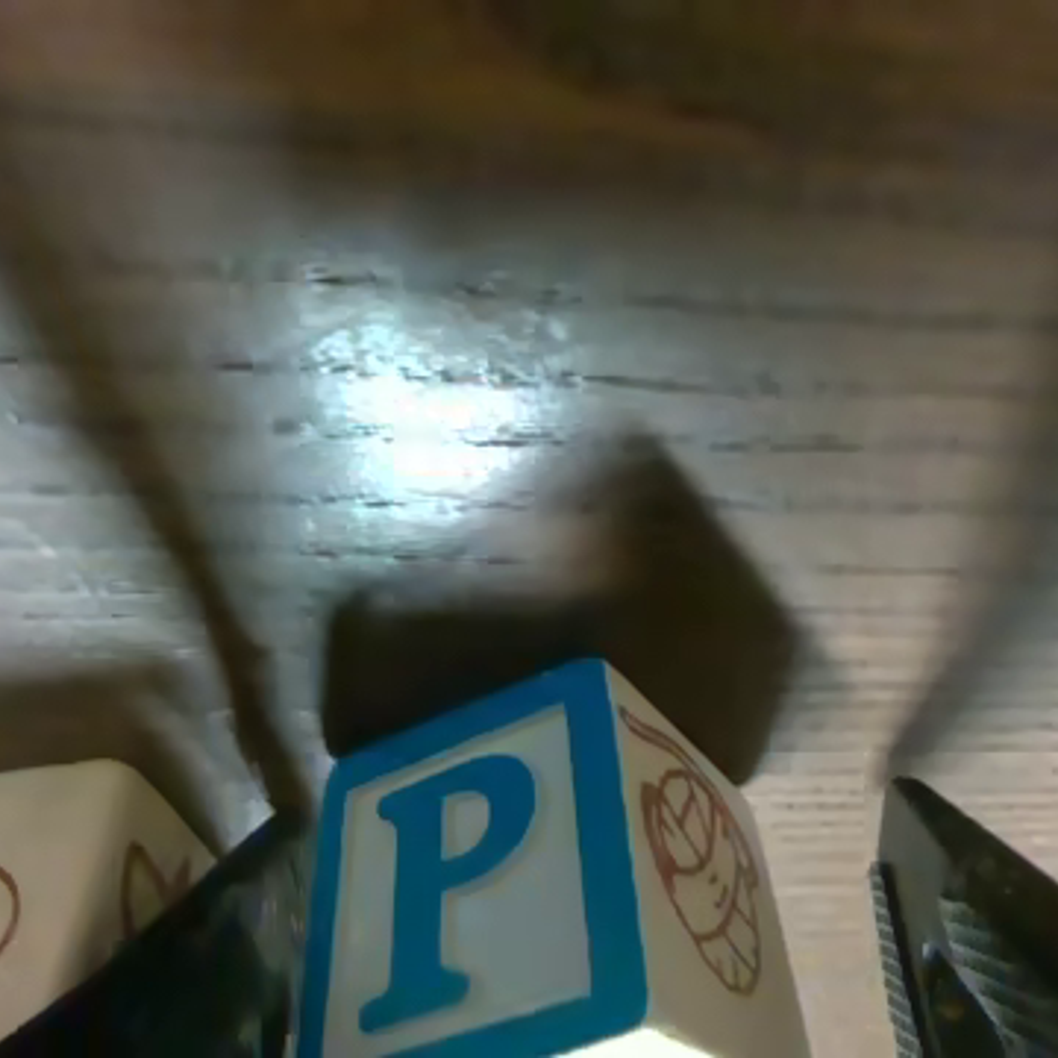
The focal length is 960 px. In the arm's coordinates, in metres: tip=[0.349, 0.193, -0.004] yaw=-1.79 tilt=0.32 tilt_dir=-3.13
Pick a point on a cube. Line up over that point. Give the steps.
Cube: at (545, 915)
Where the gripper would land: (566, 820)
Offset right in the picture ≈ -0.003 m
Offset up in the picture ≈ 0.026 m (as if seen from straight overhead; perspective puts the point's pixel below the landing spot)
Picture right, in the arm's axes = (cos(yaw), sin(yaw)) = (cos(-1.79), sin(-1.79)) = (-0.217, -0.976)
Picture up, in the arm's axes = (-sin(yaw), cos(yaw)) = (0.976, -0.217)
Move = offset right × picture right + offset up × picture up = -0.003 × (-0.217, -0.976) + 0.026 × (0.976, -0.217) = (0.026, -0.003) m
New position = tip + move = (0.349, 0.193) + (0.026, -0.003) = (0.375, 0.190) m
Distance to move = √(0.026² + (-0.003)²) = 0.026 m
Already lined up (within 0.02 m)? 0.026 ≥ 0.02, so no
